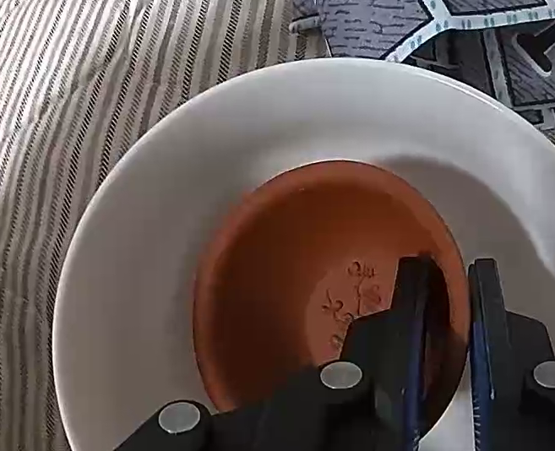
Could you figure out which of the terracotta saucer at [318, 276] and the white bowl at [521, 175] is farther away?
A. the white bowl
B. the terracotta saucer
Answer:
B
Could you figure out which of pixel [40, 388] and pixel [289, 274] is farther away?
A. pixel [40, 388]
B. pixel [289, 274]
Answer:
A
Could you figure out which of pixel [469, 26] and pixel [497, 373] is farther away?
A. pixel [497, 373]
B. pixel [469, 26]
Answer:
B
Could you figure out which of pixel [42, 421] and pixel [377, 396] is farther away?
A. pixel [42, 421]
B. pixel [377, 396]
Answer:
A
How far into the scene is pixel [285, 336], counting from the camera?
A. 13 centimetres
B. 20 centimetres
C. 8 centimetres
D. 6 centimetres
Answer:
A
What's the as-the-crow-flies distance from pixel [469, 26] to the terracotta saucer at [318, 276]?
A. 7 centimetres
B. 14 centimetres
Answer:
A
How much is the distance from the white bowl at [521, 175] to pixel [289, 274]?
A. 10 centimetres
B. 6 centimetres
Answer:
B
